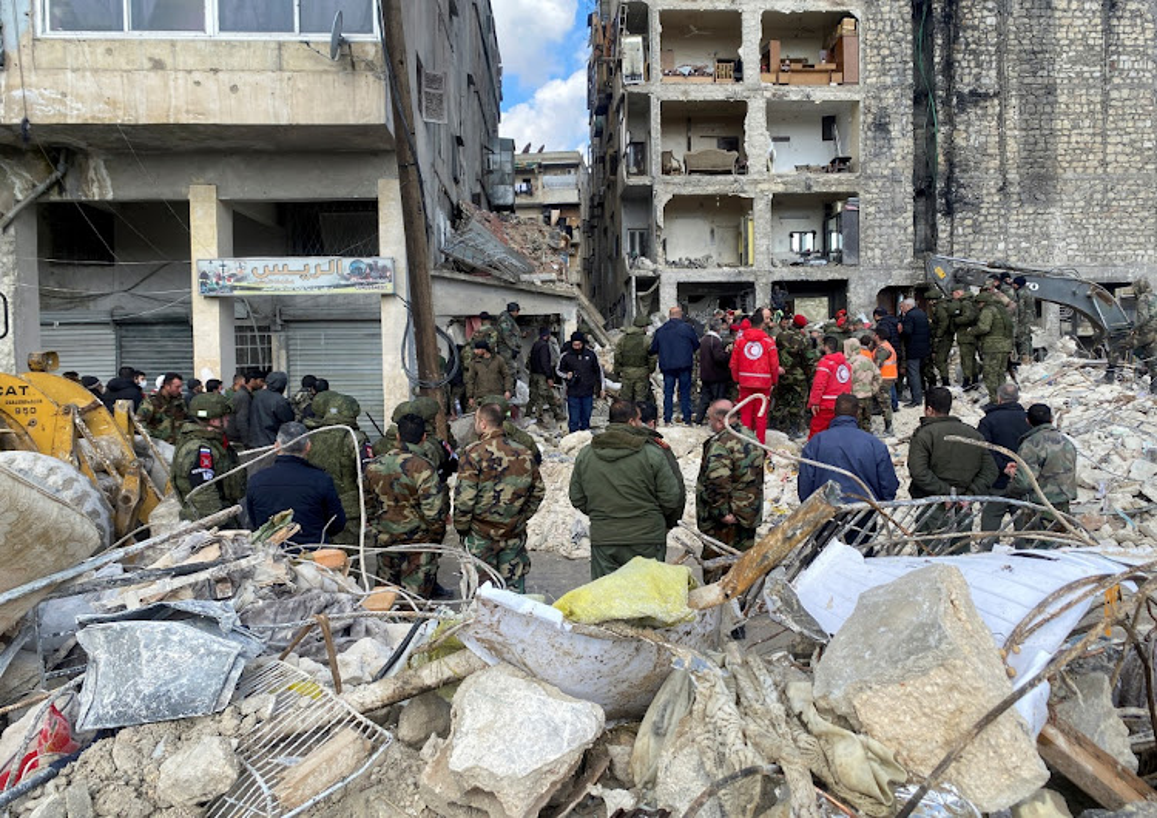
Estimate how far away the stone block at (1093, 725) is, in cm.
265.8
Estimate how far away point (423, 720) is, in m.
3.100
